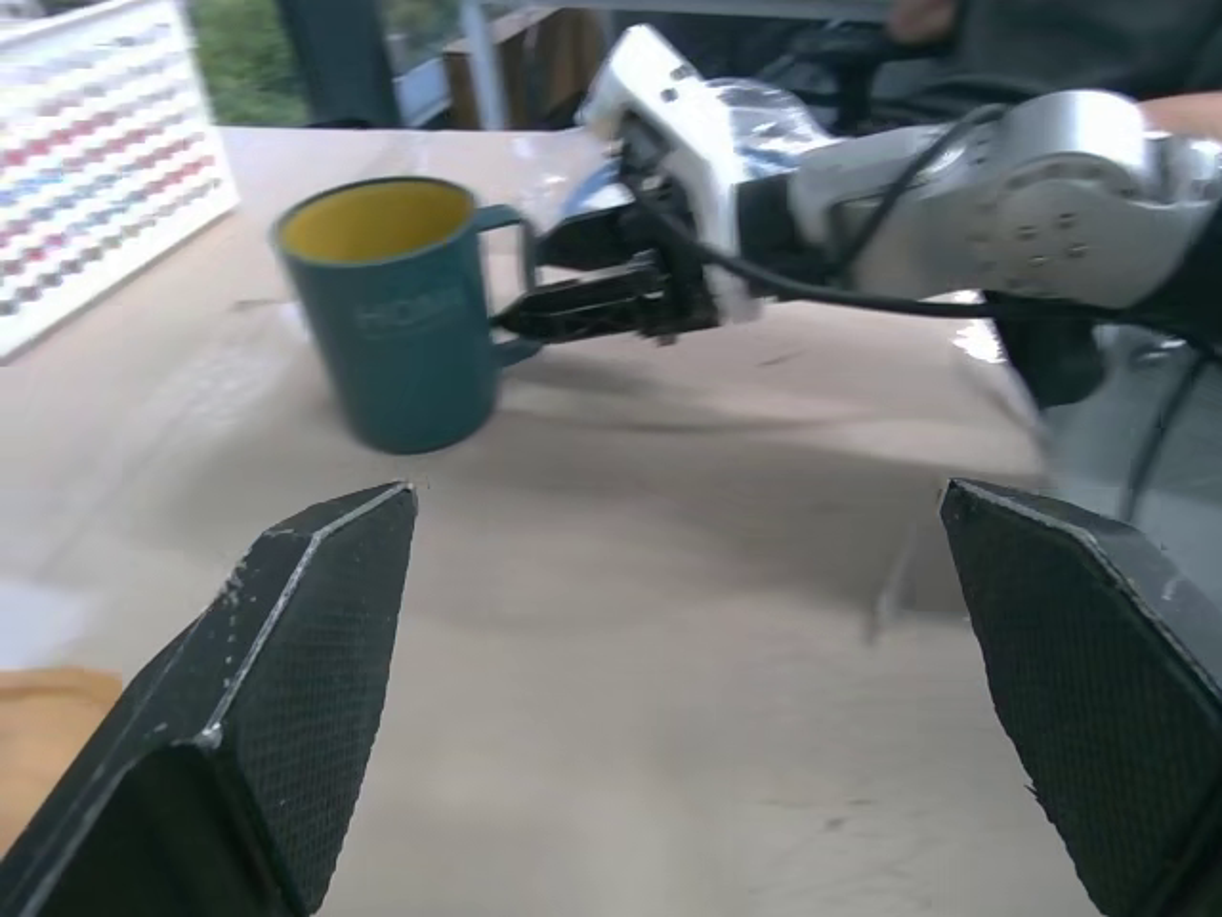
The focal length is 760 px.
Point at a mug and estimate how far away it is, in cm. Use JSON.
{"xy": [392, 306], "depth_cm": 28.3}
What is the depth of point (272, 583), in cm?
6.8
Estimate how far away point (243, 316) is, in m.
0.42
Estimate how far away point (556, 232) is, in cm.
32.8
